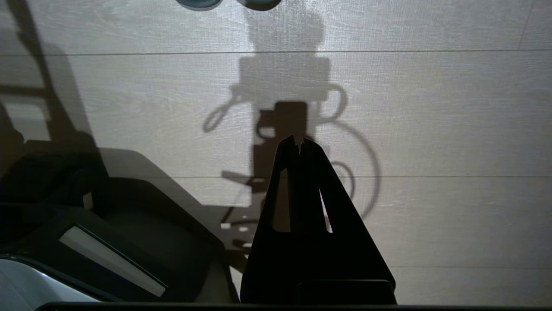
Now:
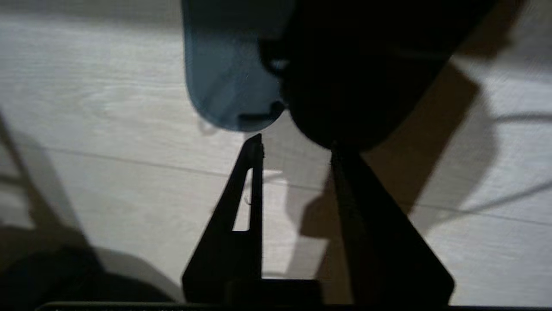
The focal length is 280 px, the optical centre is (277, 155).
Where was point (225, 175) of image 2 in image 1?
[194, 53]
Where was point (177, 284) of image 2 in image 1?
[167, 175]
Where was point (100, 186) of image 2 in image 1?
[107, 82]
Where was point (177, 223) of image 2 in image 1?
[164, 105]
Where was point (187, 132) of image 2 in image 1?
[167, 23]
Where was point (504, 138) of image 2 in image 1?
out of view
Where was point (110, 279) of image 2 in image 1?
[111, 185]
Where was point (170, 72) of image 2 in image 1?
out of view
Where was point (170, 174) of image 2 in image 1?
[158, 60]
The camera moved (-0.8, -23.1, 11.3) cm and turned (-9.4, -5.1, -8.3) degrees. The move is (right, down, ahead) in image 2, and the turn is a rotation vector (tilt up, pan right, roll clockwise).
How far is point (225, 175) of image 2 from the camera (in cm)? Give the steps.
In image 1: (194, 53)
Lens distortion: small
Corrected for the turn = (194, 53) rotated by (9.4, 5.1, 8.3) degrees = (235, -10)
Disparity in y = -10 - 175 = -185 px
Pixels from centre = -10 - 155 = -165 px
Depth = (focal length * move down - pixels from centre * move ahead) / disparity = (280 * (-23.1) - (-165) * 11.3) / (-185) = (-6468 - (-1864.5)) / (-185) = -4603.5 / (-185) = 24.9 cm
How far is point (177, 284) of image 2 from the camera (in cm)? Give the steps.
In image 1: (167, 175)
Lens distortion: small
Corrected for the turn = (167, 175) rotated by (9.4, 5.1, 8.3) degrees = (196, 115)
Disparity in y = 115 - 284 = -169 px
Pixels from centre = 115 - 155 = -40 px
Depth = (focal length * move down - pixels from centre * move ahead) / disparity = (280 * (-23.1) - (-40) * 11.3) / (-169) = (-6468 - (-452)) / (-169) = -6016 / (-169) = 35.6 cm
